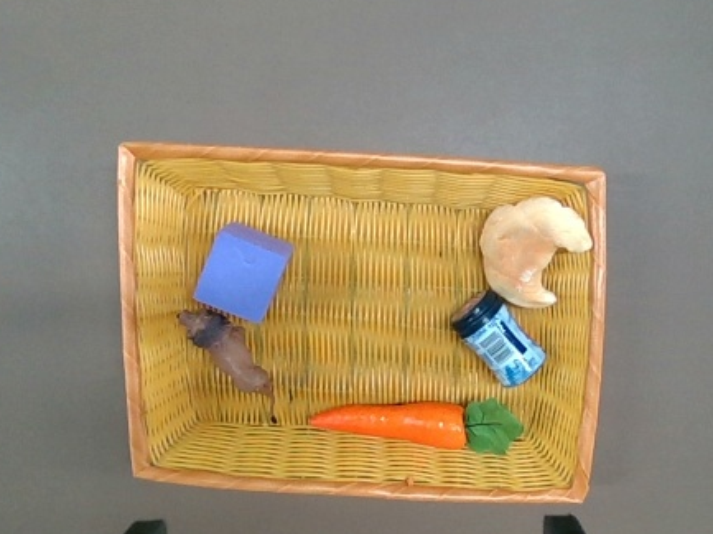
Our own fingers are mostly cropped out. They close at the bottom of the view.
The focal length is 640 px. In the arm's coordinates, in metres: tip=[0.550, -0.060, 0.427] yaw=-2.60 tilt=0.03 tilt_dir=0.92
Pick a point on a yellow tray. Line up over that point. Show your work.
Yellow tray: at (364, 163)
Going straight down, the gripper lands at: (395, 301)
Error right in the picture ≈ -0.022 m
Error up in the picture ≈ 0.120 m
Picture right, in the arm's axes = (cos(yaw), sin(yaw)) = (cos(-2.60), sin(-2.60)) = (-0.857, -0.516)
Picture up, in the arm's axes = (-sin(yaw), cos(yaw)) = (0.516, -0.857)
Move = error right · picture right + error up · picture up = -0.022 · (-0.857, -0.516) + 0.120 · (0.516, -0.857) = (0.081, -0.091) m
Goal = tip + move = (0.550, -0.060) + (0.081, -0.091) = (0.631, -0.151) m
Distance to move = √(0.081² + (-0.091)²) = 0.122 m
Lined up before the move (within 0.02 m)? 0.122 ≥ 0.02, so no
